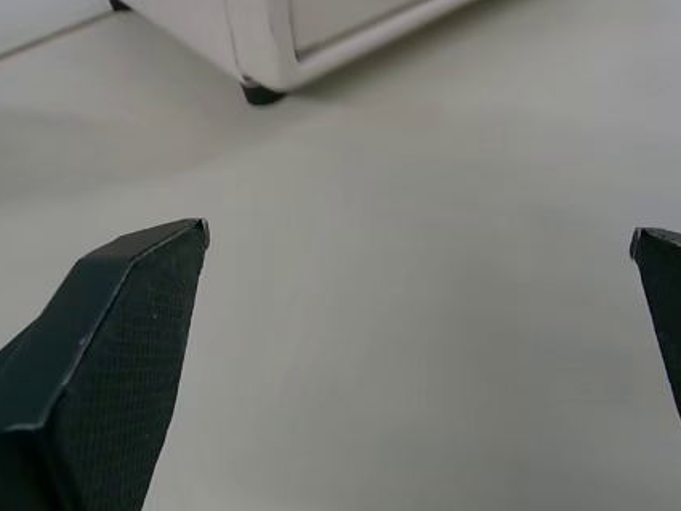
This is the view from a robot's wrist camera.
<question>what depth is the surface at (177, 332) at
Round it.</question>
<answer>9 centimetres.</answer>
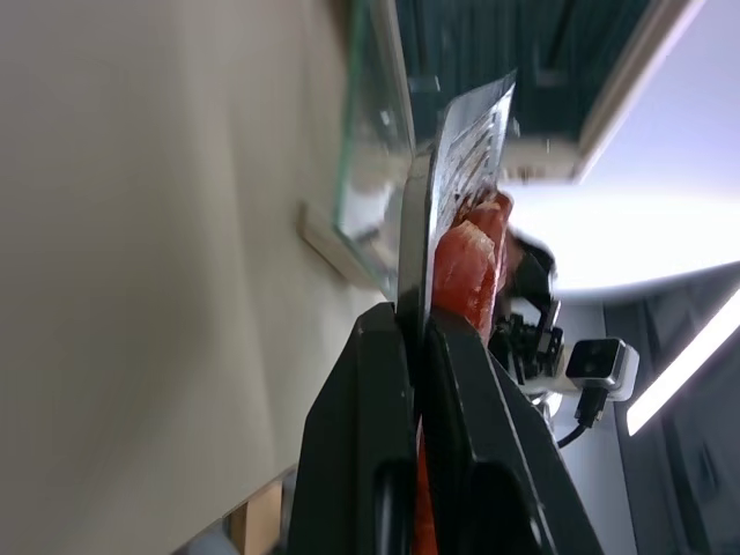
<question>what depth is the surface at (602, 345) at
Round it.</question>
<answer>38 centimetres.</answer>
